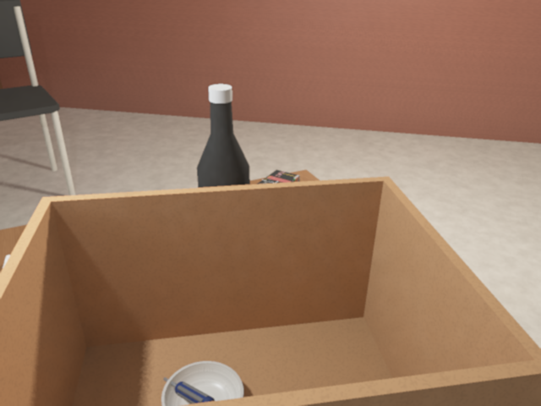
Which is nearest the camera out of point 183,181 and the screwdriver seen at 190,392?
The screwdriver seen at 190,392

From this vantage point, how far off is point 206,238? Use centimeters. Write numbers in words.
Fifty-six centimetres

Report the depth difference of point 538,206 with respect to point 87,227. Use centimeters. Write numbers in words.
One hundred seventy-one centimetres

